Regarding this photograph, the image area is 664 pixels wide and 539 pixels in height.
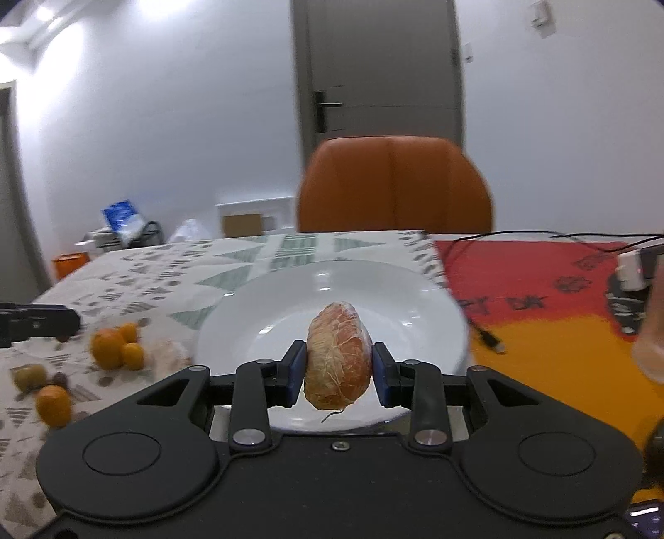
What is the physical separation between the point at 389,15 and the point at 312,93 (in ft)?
2.078

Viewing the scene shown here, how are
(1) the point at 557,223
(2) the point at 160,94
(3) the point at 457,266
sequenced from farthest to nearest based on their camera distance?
(2) the point at 160,94 → (1) the point at 557,223 → (3) the point at 457,266

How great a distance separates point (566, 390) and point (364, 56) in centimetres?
169.3

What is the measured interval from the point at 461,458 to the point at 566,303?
342 millimetres

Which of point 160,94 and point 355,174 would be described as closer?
point 355,174

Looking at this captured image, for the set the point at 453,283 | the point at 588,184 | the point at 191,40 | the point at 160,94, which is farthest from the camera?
the point at 160,94

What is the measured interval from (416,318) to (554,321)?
16.1 centimetres

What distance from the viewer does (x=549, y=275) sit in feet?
1.163

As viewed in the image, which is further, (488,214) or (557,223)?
(557,223)

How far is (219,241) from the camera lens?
52.6 cm

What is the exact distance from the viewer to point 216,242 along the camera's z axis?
52.7cm

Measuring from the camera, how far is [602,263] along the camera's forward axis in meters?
0.369

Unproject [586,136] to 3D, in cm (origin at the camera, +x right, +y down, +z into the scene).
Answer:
(65.6, -36.8, 57.0)

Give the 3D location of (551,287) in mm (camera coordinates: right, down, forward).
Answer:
(266, 18, 327)

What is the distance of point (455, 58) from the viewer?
1303mm

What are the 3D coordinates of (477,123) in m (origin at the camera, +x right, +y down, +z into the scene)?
(0.675, -0.743, 1.296)

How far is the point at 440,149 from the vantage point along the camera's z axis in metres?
0.722

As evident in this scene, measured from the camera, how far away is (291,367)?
4.06 inches

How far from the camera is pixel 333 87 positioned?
4.676 feet

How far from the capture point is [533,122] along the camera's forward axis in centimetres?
82.8

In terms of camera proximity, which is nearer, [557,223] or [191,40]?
[557,223]

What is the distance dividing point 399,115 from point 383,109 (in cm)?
9.3

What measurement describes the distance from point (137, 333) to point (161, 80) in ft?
6.148
